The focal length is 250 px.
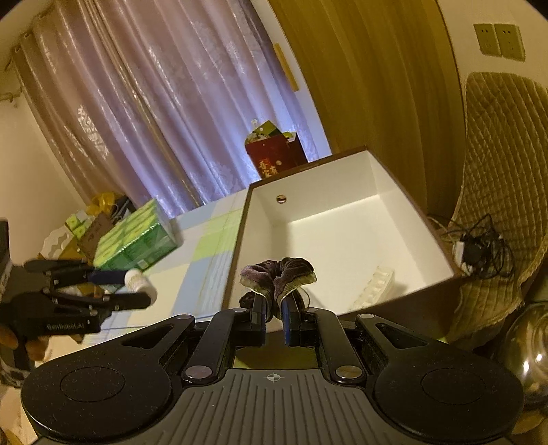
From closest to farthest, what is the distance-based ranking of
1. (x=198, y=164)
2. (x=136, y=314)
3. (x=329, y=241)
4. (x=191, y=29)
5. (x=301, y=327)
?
1. (x=301, y=327)
2. (x=329, y=241)
3. (x=136, y=314)
4. (x=191, y=29)
5. (x=198, y=164)

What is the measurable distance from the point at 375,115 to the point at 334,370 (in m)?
0.748

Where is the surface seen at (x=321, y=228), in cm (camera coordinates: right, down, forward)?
(9.4, -1.8, 49.6)

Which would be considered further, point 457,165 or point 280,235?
point 457,165

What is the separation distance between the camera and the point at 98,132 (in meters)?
1.371

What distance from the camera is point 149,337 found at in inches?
2.77

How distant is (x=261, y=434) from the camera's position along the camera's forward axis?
1.48 inches

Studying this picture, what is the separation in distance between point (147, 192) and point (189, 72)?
0.870 m

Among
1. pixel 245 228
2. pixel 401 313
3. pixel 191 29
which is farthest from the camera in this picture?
pixel 191 29

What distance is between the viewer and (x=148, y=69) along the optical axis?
1168mm

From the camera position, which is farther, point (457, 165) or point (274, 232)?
point (457, 165)

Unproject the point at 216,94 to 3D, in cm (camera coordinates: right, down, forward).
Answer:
(-33.7, -84.4, 132.2)

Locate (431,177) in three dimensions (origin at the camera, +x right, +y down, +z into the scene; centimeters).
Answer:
(54.2, -20.5, 74.7)

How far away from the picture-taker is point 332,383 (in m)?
0.054

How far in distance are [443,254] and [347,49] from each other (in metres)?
0.601

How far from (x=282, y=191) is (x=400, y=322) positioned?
355mm

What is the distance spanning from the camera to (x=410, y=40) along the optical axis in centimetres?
48.3

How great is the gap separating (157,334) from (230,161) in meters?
1.639

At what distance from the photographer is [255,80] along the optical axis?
1.266 metres

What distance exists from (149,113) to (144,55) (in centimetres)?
39.6

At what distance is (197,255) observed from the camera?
60.8 cm

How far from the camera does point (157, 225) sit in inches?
24.71

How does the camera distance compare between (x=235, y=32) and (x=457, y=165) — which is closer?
(x=457, y=165)
